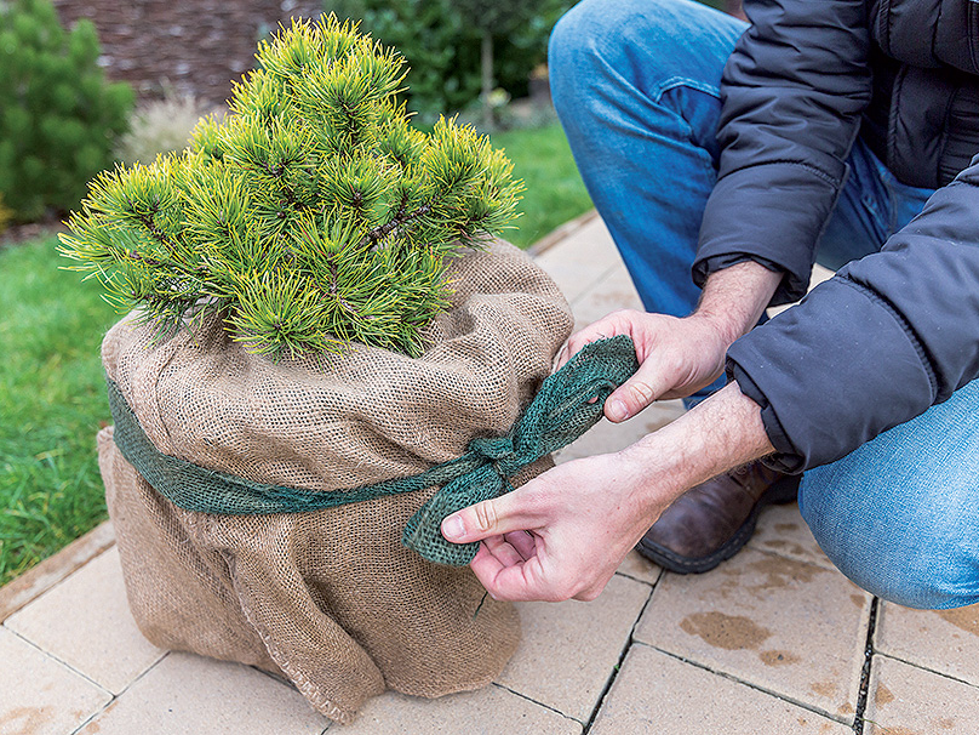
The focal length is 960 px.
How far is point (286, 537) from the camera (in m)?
0.715
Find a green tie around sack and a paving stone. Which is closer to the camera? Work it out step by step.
Green tie around sack: pixel (454, 477), depth ≈ 73.0 cm
Paving stone: pixel (767, 627), depth ≈ 89.0 cm
Comparison: 73.0 < 89.0
Closer to the camera: green tie around sack
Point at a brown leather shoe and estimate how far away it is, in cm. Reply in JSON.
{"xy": [715, 518], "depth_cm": 96.0}
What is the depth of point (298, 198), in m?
0.723
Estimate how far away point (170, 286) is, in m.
0.710
